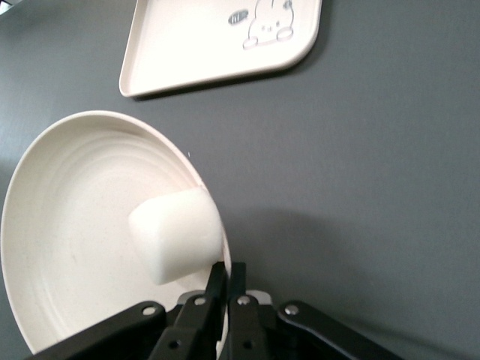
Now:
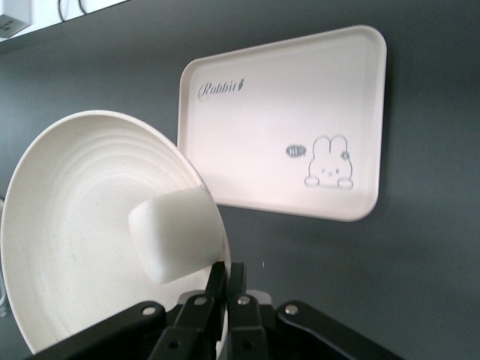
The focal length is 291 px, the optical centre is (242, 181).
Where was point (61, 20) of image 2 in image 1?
out of view
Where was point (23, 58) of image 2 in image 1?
[23, 16]
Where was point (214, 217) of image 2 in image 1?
moved
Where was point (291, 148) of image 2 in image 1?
[233, 16]
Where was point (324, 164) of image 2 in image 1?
[265, 21]
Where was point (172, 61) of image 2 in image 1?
out of view
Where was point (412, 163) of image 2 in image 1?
out of view
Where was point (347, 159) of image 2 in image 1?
[289, 7]
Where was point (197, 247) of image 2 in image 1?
moved
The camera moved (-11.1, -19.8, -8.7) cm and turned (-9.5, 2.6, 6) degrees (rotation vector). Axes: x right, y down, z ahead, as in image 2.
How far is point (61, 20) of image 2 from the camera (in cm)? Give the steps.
Same point in image 1: out of view, so can't triangulate
Depth by eye ≈ 70.4 cm
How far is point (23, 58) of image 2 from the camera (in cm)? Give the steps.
Same point in image 1: (23, 16)
Lens distortion: small
With the camera's turn undone = (23, 16) rotated by (9.5, -2.6, -6) degrees = (-47, -34)
Parallax in y = -34 − 58 = -92 px
Pixels from centre = -34 − 181 = -215 px
Depth = (focal length × move down − pixels from centre × move ahead) ÷ parallax = (291 × (-19.8) − (-215) × (-8.7)) ÷ (-92) = (-5761.8 − 1870.5) ÷ (-92) = -7632.3 ÷ (-92) = 83.0 cm
